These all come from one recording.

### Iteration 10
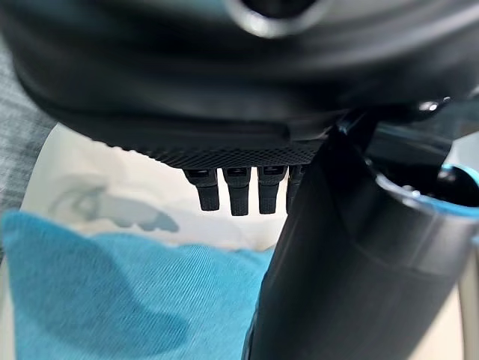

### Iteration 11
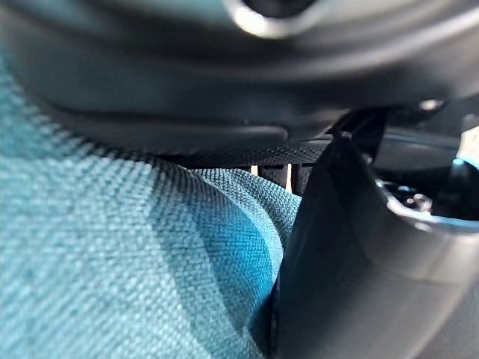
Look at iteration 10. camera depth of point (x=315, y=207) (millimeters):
68
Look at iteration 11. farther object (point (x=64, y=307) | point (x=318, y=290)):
point (x=318, y=290)
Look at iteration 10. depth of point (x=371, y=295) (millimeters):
60
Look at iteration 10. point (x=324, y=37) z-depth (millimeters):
44
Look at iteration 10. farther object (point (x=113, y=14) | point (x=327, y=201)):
point (x=327, y=201)
